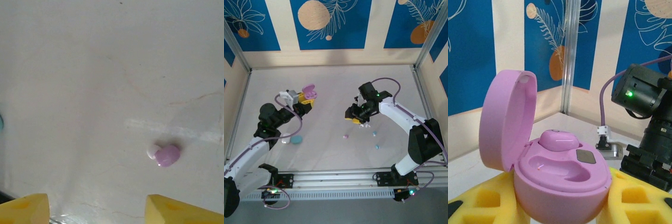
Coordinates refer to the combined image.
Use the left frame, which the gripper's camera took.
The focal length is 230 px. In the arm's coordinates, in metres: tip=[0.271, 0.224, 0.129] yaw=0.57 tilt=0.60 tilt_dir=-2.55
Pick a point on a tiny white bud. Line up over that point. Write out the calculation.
Tiny white bud: at (153, 151)
Going straight down, the gripper lands at: (181, 109)
Gap right in the picture ≈ -0.017 m
Gap up in the picture ≈ -0.044 m
Picture right, in the arm's axes = (cos(yaw), sin(yaw)) = (cos(0.57), sin(0.57)) = (0.842, 0.540)
Picture up, in the arm's axes = (-sin(yaw), cos(yaw)) = (-0.540, 0.842)
Move = gap right × picture right + gap up × picture up = -0.017 × (0.842, 0.540) + (-0.044) × (-0.540, 0.842) = (0.009, -0.046) m
Target = tip + move = (0.271, 0.224) + (0.009, -0.046) = (0.280, 0.178) m
Distance to move = √(0.009² + (-0.046)²) = 0.047 m
Lined up before moving (within 0.02 m)? 0.047 ≥ 0.02, so no
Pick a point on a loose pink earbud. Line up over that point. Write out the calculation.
Loose pink earbud: at (167, 155)
Going straight down, the gripper lands at: (181, 109)
Gap right in the picture ≈ -0.003 m
Gap up in the picture ≈ -0.037 m
Picture right, in the arm's axes = (cos(yaw), sin(yaw)) = (cos(0.57), sin(0.57)) = (0.842, 0.540)
Picture up, in the arm's axes = (-sin(yaw), cos(yaw)) = (-0.540, 0.842)
Move = gap right × picture right + gap up × picture up = -0.003 × (0.842, 0.540) + (-0.037) × (-0.540, 0.842) = (0.017, -0.033) m
Target = tip + move = (0.271, 0.224) + (0.017, -0.033) = (0.288, 0.191) m
Distance to move = √(0.017² + (-0.033)²) = 0.037 m
Lined up before moving (within 0.02 m)? 0.037 ≥ 0.02, so no
